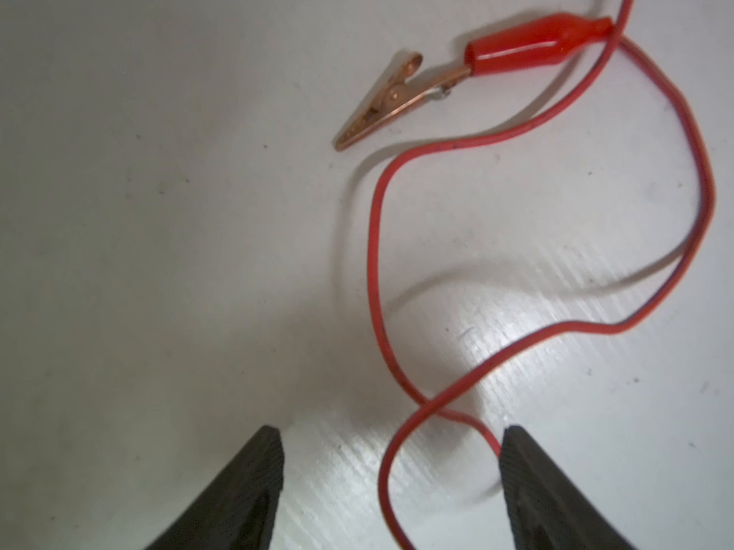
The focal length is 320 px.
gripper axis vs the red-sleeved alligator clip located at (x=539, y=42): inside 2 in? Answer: No.
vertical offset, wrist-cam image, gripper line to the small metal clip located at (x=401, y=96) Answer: You need 3.4 in up.
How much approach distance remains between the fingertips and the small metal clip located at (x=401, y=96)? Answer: It's 1.8 in.
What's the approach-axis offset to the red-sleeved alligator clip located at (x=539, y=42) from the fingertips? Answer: Around 1.8 in forward.
